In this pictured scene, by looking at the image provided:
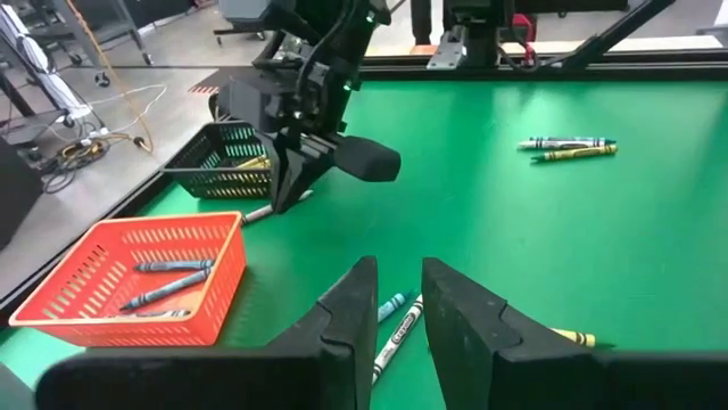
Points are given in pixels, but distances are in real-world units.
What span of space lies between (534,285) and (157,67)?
441.7cm

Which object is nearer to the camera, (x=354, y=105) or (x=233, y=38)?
(x=354, y=105)

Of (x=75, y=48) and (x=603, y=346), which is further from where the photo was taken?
(x=75, y=48)

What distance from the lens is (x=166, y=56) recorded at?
3969 mm

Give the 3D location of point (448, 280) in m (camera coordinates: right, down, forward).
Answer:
(0.019, 0.017, 0.087)

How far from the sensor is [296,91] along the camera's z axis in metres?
0.276

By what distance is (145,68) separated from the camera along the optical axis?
3780 millimetres

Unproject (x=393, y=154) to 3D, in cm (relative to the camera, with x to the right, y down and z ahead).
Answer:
(2.2, -4.6, 31.2)

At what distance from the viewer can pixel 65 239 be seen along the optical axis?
185.3cm

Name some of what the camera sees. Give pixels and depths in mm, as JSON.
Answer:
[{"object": "white crayon", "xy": [397, 338], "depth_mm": 271}]

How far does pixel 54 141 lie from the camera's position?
269.4cm

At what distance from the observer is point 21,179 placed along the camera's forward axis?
2094 millimetres

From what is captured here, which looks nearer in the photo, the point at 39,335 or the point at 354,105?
the point at 39,335

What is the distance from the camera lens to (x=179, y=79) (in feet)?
11.121

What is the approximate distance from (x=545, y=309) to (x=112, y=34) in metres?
4.939

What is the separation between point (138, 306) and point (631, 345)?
0.398 m

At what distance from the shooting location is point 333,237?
0.373m

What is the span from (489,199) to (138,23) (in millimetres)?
5538
